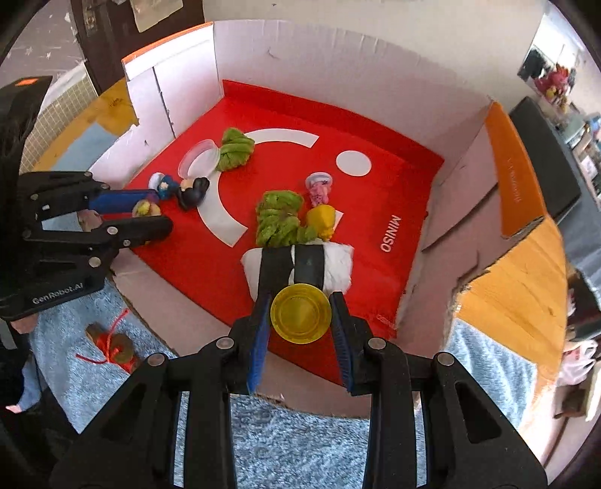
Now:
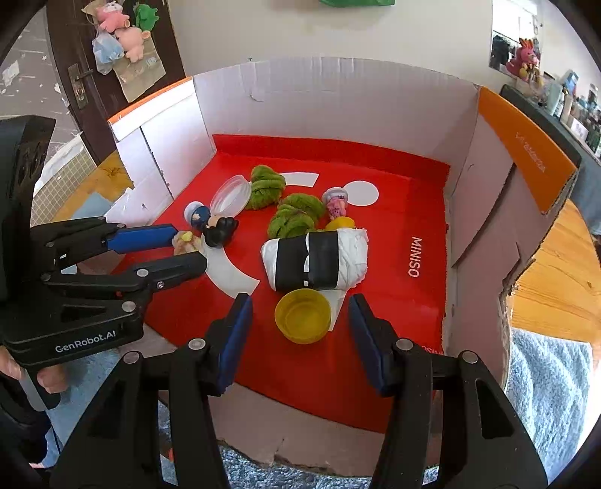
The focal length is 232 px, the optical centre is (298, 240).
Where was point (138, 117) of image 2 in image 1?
[152, 57]
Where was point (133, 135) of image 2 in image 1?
[145, 75]
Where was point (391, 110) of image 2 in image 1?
[401, 96]
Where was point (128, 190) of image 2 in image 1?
[133, 127]
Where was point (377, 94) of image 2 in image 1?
[391, 78]
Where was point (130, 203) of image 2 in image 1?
[133, 140]
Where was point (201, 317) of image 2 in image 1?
[190, 255]
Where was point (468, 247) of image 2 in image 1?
[440, 239]
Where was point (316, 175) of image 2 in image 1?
[316, 137]
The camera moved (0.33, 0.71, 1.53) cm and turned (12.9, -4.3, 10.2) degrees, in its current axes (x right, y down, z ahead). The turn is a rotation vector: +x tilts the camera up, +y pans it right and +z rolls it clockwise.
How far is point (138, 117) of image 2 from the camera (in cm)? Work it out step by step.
Match in image 1: (152, 57)
Lens distortion: too large to triangulate
Depth: about 14.9 cm
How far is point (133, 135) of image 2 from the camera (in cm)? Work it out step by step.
Match in image 1: (145, 75)
Lens distortion: too large to triangulate
Depth: about 15.5 cm
